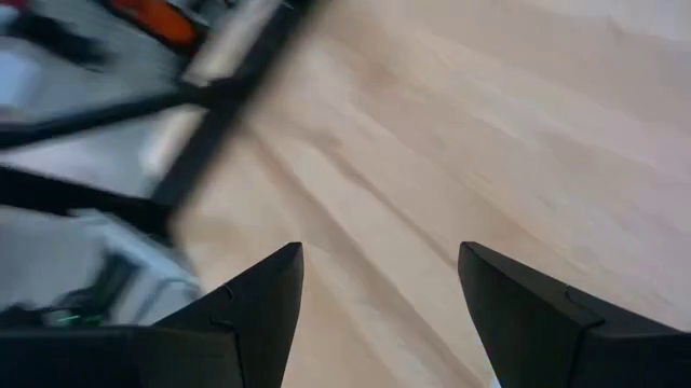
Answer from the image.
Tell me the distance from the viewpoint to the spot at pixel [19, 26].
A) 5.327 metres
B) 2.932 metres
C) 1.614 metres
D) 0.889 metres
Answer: B
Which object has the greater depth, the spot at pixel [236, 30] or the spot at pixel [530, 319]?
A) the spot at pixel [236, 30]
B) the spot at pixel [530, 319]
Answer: A
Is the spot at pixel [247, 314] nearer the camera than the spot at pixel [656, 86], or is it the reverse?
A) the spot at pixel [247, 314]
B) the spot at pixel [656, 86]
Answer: A
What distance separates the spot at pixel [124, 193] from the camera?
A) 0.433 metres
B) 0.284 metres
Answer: A
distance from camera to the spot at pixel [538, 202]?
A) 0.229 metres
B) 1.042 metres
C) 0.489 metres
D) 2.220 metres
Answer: A
